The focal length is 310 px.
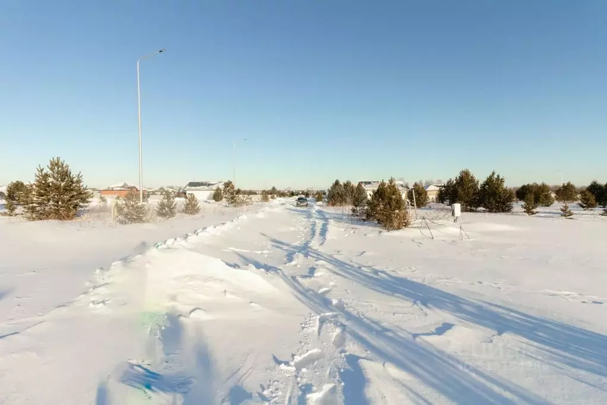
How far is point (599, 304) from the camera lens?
5.57m

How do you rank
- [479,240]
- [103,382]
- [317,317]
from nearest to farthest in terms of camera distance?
[103,382] → [317,317] → [479,240]

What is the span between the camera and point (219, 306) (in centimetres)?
511

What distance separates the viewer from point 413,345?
4.03 metres

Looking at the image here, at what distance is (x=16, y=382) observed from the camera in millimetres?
2682

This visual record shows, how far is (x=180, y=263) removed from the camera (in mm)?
6230

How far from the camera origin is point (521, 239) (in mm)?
13719

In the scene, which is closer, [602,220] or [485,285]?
[485,285]

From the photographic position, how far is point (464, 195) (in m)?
29.6

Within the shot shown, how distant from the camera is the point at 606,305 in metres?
5.51

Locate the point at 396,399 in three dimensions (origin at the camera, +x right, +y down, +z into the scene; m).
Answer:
(0.88, 1.86, 2.94)

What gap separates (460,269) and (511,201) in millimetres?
23638

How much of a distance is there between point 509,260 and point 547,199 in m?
31.8

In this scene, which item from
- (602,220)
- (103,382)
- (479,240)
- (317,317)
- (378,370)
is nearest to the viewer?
(103,382)

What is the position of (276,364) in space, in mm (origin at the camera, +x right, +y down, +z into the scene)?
(-311, 1848, 3547)

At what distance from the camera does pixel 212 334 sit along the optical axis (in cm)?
412

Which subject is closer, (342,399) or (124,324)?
(342,399)

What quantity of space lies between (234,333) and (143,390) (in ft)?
4.89

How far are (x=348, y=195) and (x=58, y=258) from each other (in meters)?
39.0

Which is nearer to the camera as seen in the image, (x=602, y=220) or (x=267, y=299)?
(x=267, y=299)

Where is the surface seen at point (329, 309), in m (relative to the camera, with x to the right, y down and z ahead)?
(0.44, 1.86, 5.41)

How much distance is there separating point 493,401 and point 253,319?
3.17 metres

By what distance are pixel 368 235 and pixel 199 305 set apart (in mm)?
11274
